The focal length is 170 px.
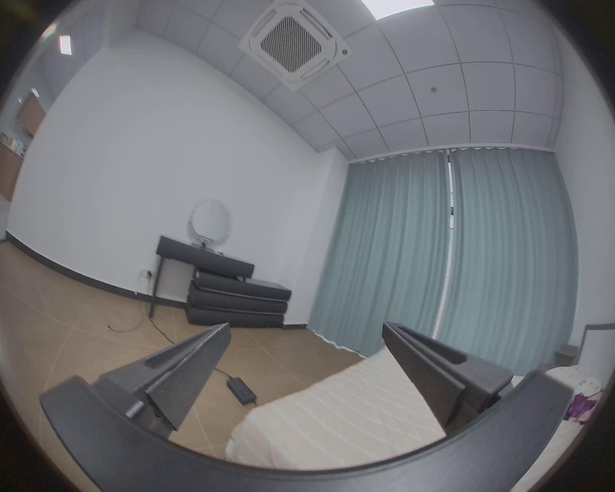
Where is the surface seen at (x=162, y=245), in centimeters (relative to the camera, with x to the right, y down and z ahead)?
(-123.1, -0.7, 114.6)

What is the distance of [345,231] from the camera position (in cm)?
248.1

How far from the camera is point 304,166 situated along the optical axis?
2.612 metres

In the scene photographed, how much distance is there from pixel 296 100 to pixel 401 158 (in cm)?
173.6

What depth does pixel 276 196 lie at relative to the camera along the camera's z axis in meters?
2.316

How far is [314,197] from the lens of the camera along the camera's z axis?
8.156ft

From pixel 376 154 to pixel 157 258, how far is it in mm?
3311

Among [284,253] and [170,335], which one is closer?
[170,335]

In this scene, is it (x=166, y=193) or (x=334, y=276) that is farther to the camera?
(x=334, y=276)

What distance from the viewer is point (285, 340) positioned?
179.0 centimetres

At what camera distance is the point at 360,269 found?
2124 millimetres

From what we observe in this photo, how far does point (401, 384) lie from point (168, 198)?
237.3 centimetres

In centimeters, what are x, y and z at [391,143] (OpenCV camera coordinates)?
(126.5, -151.6, 206.2)

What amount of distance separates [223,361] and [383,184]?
280.1 centimetres

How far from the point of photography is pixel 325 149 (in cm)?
267.6

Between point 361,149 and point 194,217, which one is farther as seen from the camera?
point 361,149

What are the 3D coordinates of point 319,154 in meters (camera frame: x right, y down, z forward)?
(0.242, -1.641, 2.760)

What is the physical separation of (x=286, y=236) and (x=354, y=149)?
5.971 ft

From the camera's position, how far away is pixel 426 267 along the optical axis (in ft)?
5.139

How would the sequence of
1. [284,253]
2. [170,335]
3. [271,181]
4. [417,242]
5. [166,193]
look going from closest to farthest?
1. [170,335]
2. [166,193]
3. [417,242]
4. [271,181]
5. [284,253]

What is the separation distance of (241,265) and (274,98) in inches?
88.45

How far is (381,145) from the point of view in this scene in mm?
2167

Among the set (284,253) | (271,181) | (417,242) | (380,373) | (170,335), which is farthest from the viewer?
(284,253)
